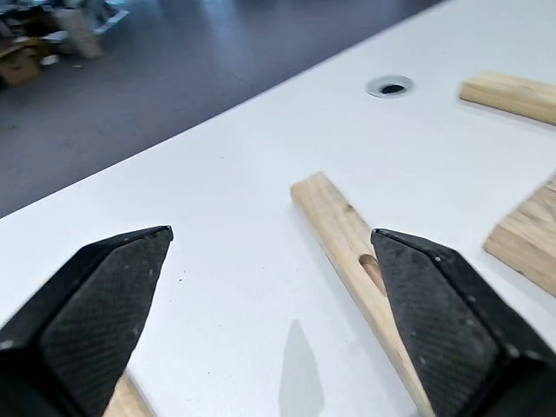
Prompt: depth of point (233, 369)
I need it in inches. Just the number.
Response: 6.6

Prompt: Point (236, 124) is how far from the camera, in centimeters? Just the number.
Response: 36.7

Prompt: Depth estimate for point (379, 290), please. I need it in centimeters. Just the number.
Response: 16.1

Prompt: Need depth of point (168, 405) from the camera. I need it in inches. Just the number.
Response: 6.3

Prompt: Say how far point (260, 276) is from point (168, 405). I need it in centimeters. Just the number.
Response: 9.8

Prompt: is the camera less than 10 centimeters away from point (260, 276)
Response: Nope.

